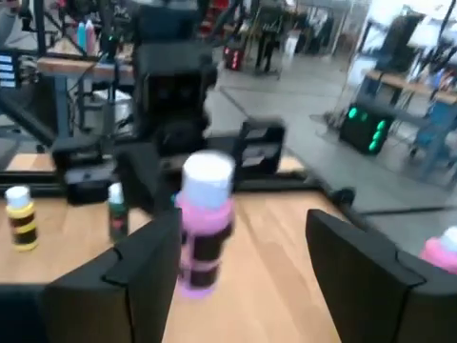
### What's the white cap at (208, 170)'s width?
about 1.1 inches

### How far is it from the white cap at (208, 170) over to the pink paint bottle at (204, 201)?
about 0.7 inches

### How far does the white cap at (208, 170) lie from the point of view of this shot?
about 6.7 inches

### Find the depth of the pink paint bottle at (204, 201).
about 6.6 inches

